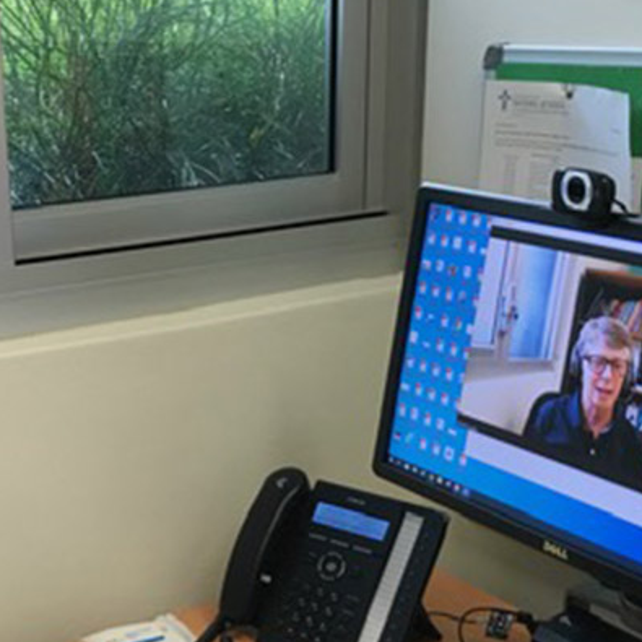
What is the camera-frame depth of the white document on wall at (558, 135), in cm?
168.6
